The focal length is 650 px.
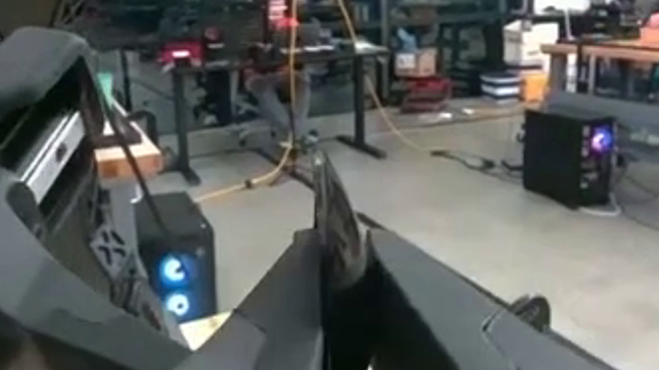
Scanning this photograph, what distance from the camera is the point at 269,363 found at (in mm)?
64

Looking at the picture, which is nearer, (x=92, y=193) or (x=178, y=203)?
(x=92, y=193)

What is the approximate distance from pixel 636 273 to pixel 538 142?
110.1cm

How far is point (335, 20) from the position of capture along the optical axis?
4761 mm

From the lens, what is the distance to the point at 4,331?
5.15 inches

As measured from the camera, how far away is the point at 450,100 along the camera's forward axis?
5495 millimetres

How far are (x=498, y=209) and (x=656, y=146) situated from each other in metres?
0.964

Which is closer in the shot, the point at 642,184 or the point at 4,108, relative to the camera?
the point at 4,108

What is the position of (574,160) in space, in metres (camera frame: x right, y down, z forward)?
(1.278, -0.135, 3.453)

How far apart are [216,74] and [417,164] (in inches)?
61.71

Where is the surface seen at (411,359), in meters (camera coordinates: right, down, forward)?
(0.010, 0.021, 0.081)

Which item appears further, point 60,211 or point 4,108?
point 60,211

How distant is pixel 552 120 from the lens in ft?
11.627

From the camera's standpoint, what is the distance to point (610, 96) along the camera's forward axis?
3656mm

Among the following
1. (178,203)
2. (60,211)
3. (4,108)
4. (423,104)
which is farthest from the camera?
(423,104)

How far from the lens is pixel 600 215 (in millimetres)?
3350

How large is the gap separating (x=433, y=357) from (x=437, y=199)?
3669 millimetres

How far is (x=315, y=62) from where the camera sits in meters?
4.427

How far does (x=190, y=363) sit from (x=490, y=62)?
18.314 feet

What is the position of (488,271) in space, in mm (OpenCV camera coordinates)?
(673, 364, 2815)

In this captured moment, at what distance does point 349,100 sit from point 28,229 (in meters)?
5.032

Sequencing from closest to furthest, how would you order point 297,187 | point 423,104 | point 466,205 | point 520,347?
point 520,347 < point 466,205 < point 297,187 < point 423,104

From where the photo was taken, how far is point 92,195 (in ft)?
0.681
